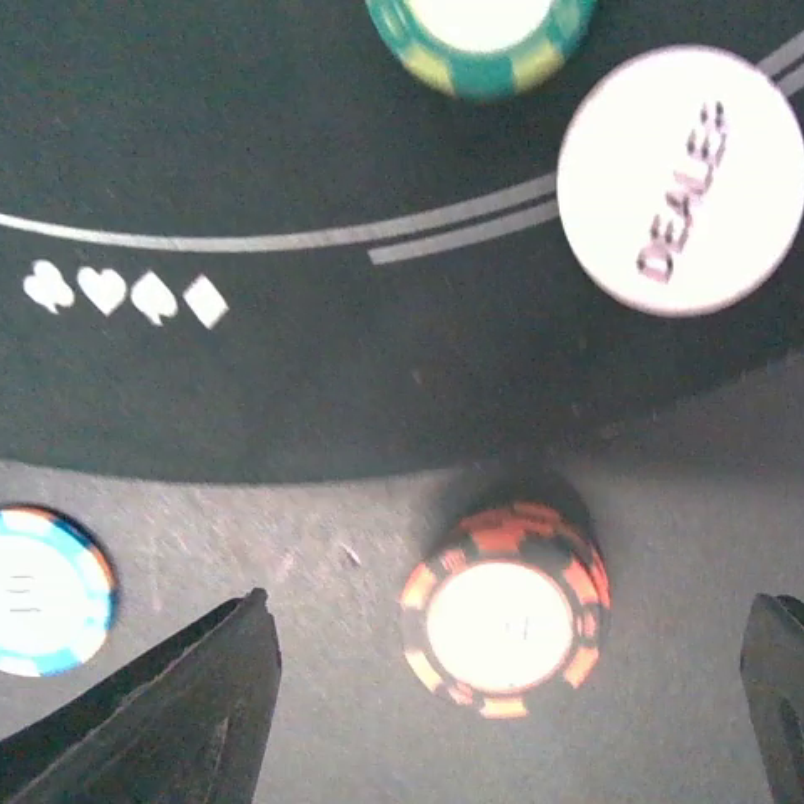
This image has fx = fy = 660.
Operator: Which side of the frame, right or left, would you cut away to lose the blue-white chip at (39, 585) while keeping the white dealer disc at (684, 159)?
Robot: Left.
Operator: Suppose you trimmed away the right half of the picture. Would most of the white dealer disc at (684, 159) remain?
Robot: No.
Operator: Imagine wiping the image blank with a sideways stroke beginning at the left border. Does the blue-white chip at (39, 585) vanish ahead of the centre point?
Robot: Yes.
